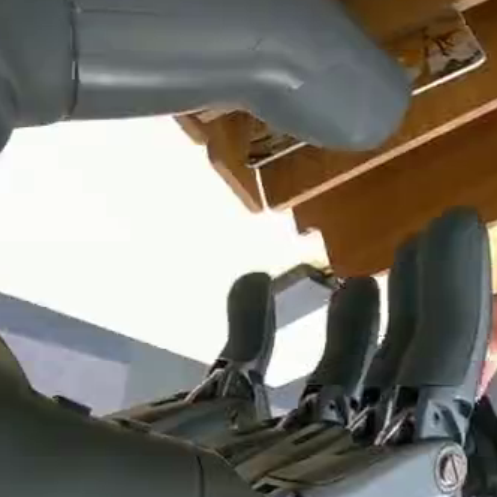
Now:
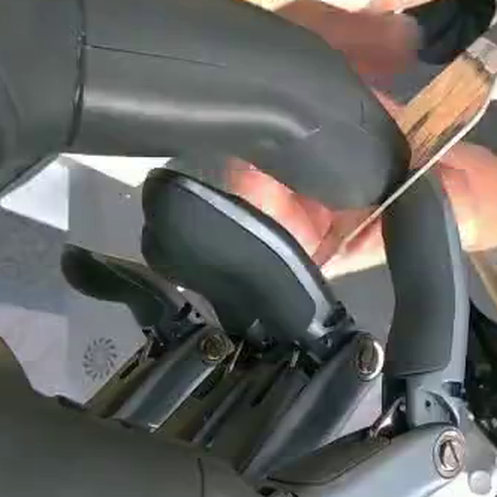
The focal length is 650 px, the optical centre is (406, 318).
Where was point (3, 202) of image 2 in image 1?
hidden
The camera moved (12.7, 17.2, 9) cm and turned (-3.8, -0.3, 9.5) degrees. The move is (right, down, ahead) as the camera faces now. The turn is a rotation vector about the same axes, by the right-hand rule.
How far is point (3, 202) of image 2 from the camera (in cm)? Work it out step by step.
Same point in image 1: hidden, so can't triangulate
Estimated depth ≈ 154.1 cm
